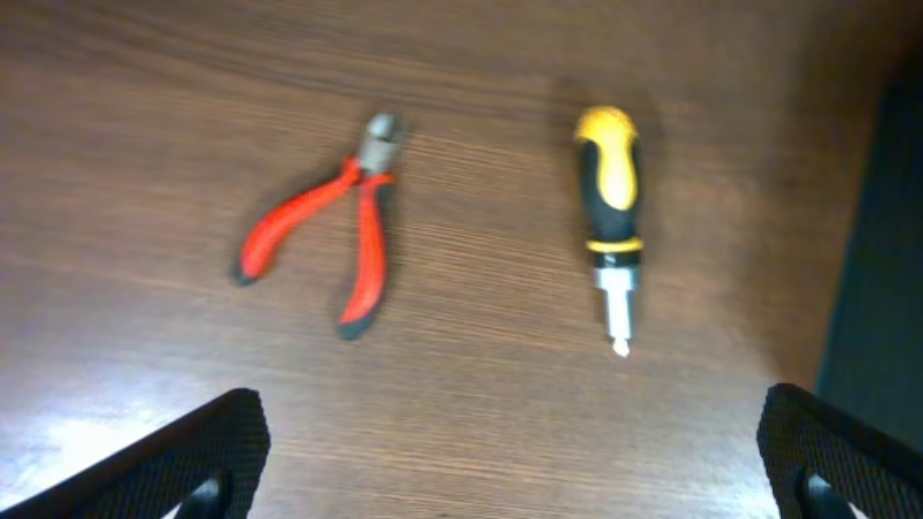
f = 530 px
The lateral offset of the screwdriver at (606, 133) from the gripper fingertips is 4.1 cm to the right.
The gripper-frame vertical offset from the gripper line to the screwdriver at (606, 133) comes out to 0.6 cm up.
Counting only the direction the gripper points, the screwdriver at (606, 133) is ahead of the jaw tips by 16.3 cm.
